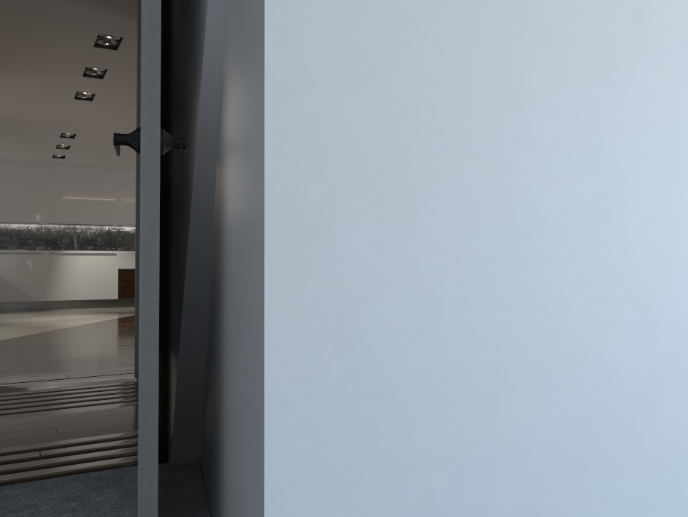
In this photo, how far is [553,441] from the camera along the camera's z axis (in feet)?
3.50

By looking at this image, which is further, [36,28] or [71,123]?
[71,123]

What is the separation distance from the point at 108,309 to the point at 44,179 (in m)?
2.60

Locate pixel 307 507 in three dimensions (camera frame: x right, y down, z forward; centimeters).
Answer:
(-5, 35, 95)

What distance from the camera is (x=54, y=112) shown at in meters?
7.94

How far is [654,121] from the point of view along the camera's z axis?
1.14 meters

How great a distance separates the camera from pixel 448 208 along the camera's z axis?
1.02 meters

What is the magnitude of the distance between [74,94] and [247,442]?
6.86 m

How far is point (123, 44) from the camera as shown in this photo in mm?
5500

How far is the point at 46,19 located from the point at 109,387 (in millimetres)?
2827

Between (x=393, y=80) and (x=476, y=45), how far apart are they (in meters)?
0.16

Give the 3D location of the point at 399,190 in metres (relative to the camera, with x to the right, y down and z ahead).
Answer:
(0.09, -0.10, 1.00)

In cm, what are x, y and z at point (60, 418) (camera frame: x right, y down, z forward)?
(-128, 72, 314)

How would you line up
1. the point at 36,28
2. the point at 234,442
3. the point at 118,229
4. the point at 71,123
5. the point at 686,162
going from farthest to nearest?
the point at 118,229, the point at 71,123, the point at 36,28, the point at 234,442, the point at 686,162

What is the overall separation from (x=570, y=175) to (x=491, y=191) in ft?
0.52

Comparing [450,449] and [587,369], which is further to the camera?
[587,369]

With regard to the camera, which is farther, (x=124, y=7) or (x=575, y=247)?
(x=124, y=7)

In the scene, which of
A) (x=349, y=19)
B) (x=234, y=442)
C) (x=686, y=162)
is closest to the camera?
(x=349, y=19)

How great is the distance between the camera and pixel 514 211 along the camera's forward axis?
41.4 inches

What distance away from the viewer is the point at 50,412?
3.28 metres

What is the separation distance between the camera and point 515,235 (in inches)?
41.4

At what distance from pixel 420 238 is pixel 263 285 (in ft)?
0.82

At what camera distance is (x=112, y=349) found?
575cm
